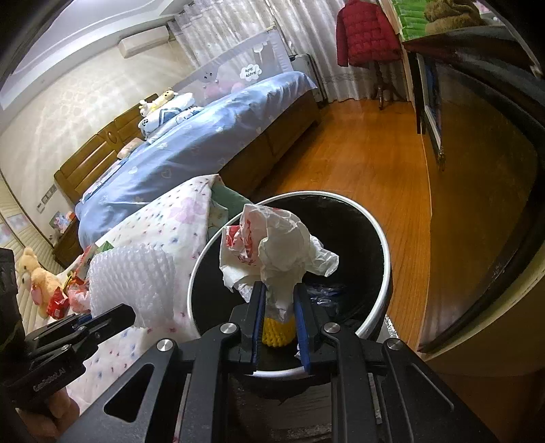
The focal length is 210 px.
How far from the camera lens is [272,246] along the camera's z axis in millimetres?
115

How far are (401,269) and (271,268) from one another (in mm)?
596

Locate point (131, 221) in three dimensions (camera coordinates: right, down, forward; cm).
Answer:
(-28.6, -2.7, 34.5)

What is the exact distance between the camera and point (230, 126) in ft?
2.572

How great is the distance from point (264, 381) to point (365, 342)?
0.089 m

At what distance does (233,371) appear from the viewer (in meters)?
0.064

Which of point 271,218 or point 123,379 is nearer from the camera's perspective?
point 123,379

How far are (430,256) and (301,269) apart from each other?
0.628 m

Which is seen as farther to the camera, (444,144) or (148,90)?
(148,90)

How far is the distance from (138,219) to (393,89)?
2.115 m

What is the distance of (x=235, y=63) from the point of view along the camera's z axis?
4.528ft

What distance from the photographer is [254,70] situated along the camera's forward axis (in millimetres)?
1373

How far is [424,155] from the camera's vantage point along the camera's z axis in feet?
2.751

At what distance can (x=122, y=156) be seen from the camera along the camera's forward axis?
162.9cm

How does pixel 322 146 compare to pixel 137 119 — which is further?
pixel 137 119

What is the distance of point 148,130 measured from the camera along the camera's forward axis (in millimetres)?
1330

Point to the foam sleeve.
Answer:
[133, 276]

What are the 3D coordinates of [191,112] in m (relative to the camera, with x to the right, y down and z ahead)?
(-0.670, -0.971, 1.369)
